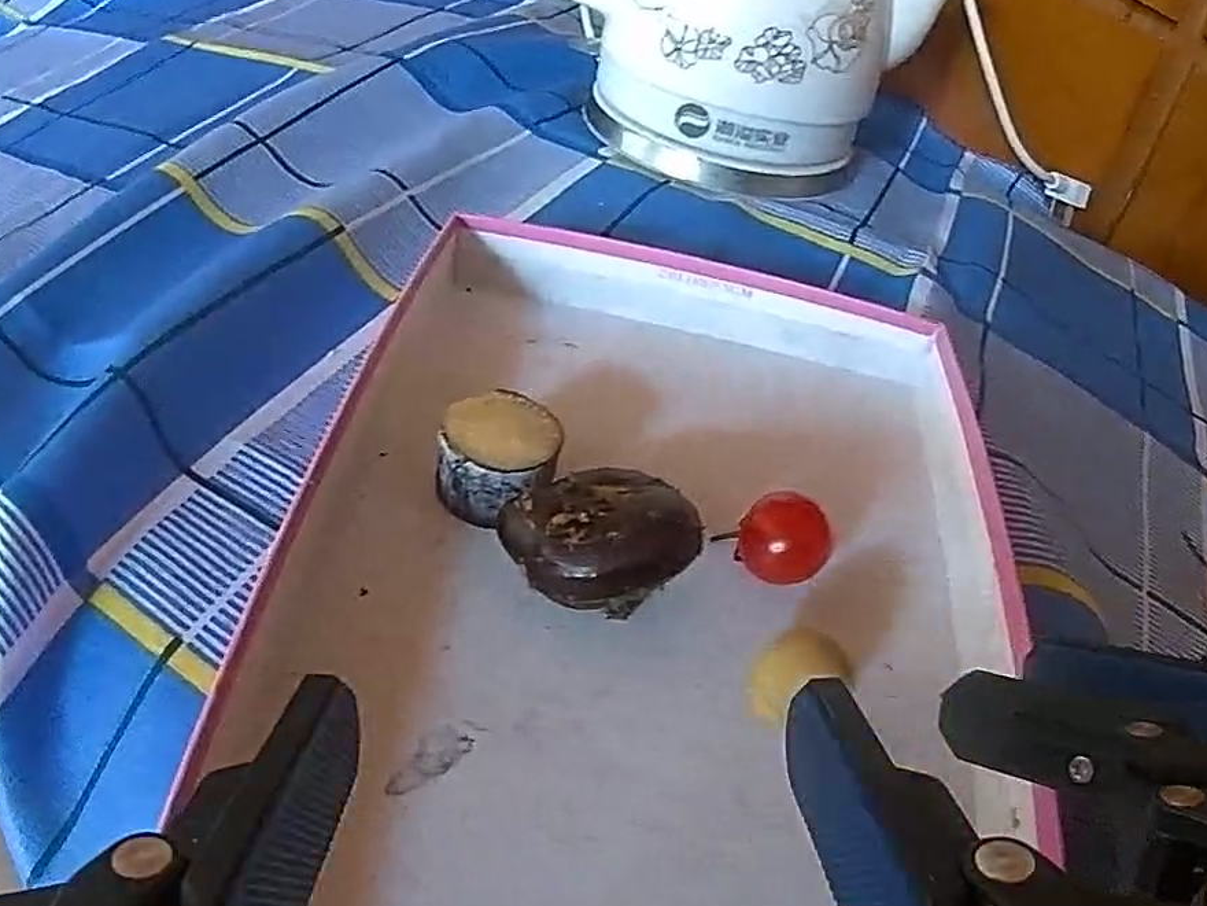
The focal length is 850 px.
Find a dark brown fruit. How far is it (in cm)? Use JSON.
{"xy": [594, 541], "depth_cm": 19.7}
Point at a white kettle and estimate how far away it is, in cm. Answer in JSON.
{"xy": [755, 8], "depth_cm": 34.2}
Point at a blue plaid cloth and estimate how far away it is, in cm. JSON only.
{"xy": [39, 268], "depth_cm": 27.0}
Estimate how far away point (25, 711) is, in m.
0.18
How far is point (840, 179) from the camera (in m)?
0.43
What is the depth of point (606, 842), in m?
0.18
